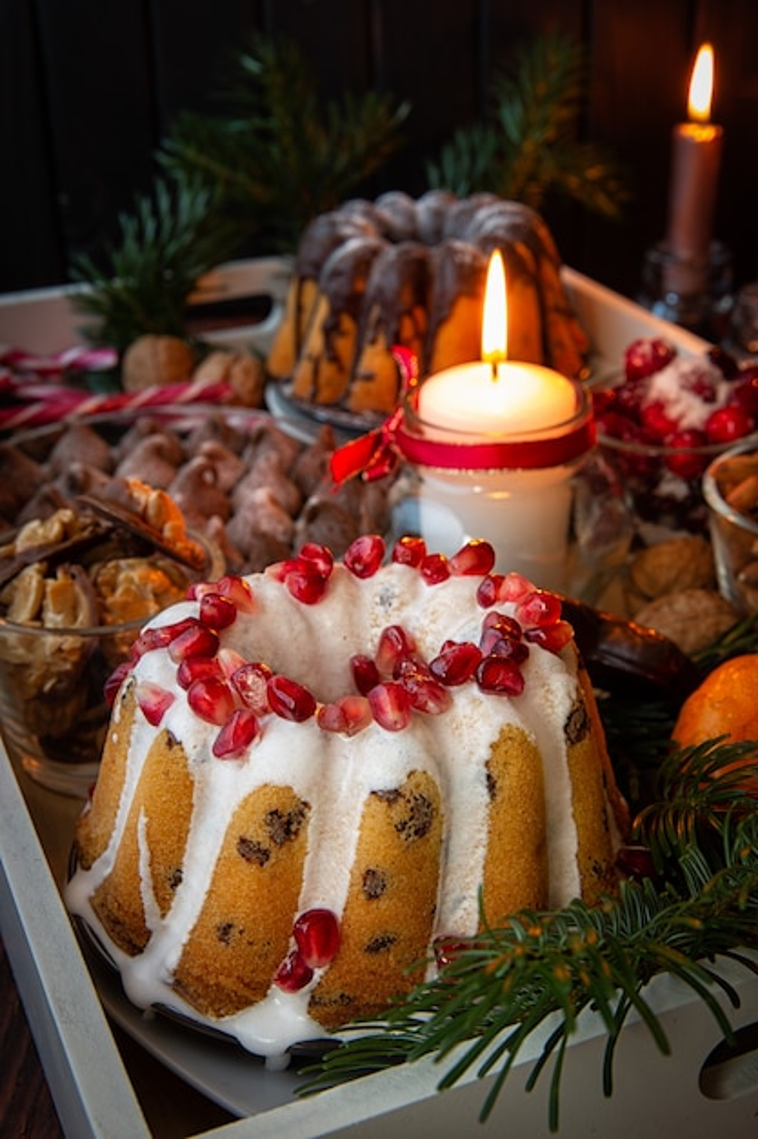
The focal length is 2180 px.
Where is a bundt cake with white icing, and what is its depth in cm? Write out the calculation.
Position in the image: (340, 786)
Edge pixels: (95, 934), (569, 645)
Size in pixels = sqrt((569 - 95)^2 + (934 - 645)^2) = 555 px
Physical size: about 16.2 cm
Depth = focal length * physical size / size in pixels = 2180 * 16.2 / 555 = 63.6 cm
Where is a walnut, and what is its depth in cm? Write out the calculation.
Position in the image: (689, 617)
Edge pixels: (635, 617), (737, 617)
Size in pixels = 737 - 635 = 102 px
Physical size: about 3.9 cm
Depth = focal length * physical size / size in pixels = 2180 * 3.9 / 102 = 83.4 cm
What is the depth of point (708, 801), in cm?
67.4
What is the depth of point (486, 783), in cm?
63.3
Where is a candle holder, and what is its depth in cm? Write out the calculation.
Position in the image: (517, 497)
Edge pixels: (395, 444), (631, 535)
Size in pixels = sqrt((631 - 395)^2 + (535 - 444)^2) = 253 px
Physical size: about 9.3 cm
Depth = focal length * physical size / size in pixels = 2180 * 9.3 / 253 = 80.1 cm
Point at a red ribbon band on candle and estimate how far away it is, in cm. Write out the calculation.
Position in the image: (449, 452)
Edge pixels: (339, 448), (593, 444)
Size in pixels = sqrt((593 - 339)^2 + (448 - 444)^2) = 254 px
Physical size: about 9.2 cm
Depth = focal length * physical size / size in pixels = 2180 * 9.2 / 254 = 79.0 cm
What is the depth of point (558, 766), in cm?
64.6
